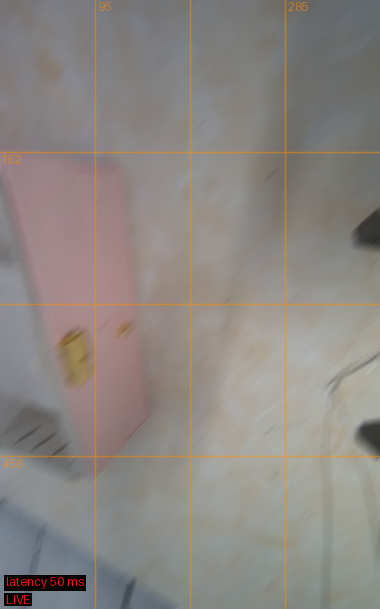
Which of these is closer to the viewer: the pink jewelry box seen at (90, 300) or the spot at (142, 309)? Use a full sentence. Of the spot at (142, 309) and the pink jewelry box seen at (90, 300), the one nearer the lens is the pink jewelry box seen at (90, 300).
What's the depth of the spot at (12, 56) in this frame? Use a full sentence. The spot at (12, 56) is at a depth of 19.6 centimetres.
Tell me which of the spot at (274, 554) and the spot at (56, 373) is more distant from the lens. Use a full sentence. Of the pair the spot at (274, 554) and the spot at (56, 373), the one farther out is the spot at (274, 554).
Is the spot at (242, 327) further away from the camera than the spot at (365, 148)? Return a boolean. True
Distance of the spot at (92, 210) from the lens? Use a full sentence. The spot at (92, 210) is at a depth of 17.0 centimetres.
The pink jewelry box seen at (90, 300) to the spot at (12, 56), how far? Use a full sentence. The segment joining the pink jewelry box seen at (90, 300) and the spot at (12, 56) has a length of 16.0 centimetres.
